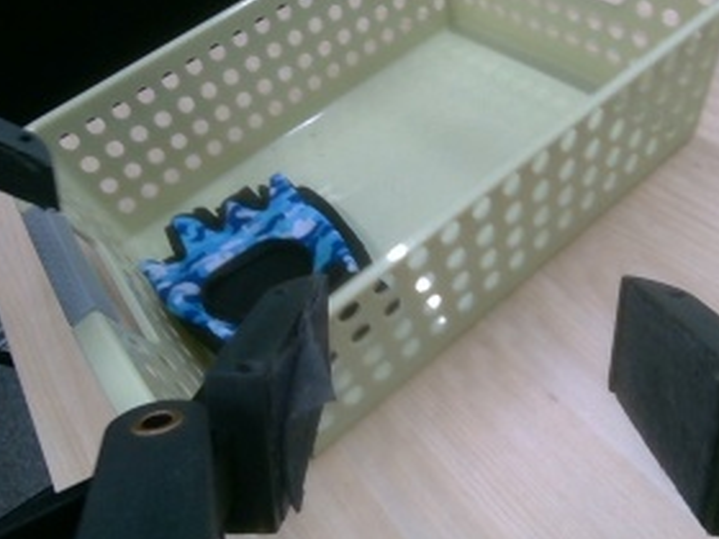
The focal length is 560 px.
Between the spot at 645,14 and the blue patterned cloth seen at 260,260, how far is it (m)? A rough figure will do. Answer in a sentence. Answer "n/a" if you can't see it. That's roughly 0.22 m.
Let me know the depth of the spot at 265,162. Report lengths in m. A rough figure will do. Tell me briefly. 0.35 m.
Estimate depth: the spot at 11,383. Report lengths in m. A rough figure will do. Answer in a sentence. The spot at 11,383 sits about 1.26 m away.
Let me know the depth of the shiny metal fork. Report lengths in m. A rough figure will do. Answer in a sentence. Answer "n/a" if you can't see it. n/a
